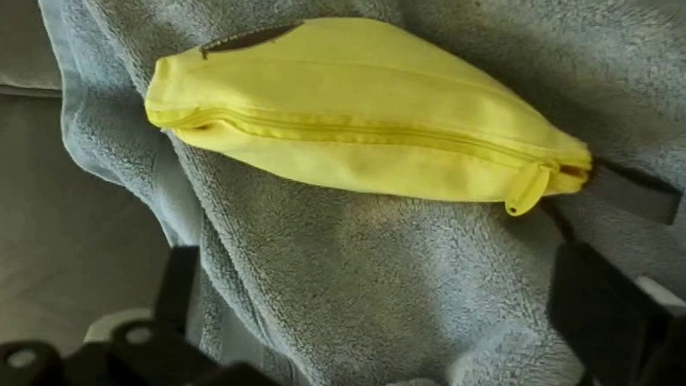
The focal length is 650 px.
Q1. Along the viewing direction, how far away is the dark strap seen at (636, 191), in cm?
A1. 25.8 cm

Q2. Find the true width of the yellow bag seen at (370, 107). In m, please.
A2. 0.081 m

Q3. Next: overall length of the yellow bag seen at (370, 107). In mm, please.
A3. 194 mm

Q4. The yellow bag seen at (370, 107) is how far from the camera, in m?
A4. 0.287 m

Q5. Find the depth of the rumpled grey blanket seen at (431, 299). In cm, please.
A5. 34.0 cm

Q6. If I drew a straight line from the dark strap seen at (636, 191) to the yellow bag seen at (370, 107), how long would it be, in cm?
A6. 11.0 cm

